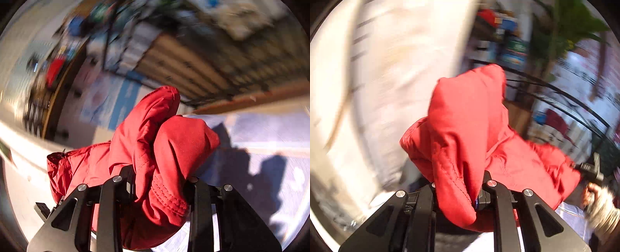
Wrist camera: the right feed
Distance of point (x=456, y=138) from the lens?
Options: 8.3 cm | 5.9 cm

8.3 cm

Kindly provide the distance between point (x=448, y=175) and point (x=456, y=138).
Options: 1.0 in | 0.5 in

1.0 in

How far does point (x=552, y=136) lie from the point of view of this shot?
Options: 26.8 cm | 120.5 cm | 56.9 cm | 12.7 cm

120.5 cm

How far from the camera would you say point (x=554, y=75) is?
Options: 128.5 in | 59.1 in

59.1 in

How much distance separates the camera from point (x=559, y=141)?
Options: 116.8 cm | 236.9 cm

116.8 cm

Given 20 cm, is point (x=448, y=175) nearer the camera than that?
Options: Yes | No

Yes

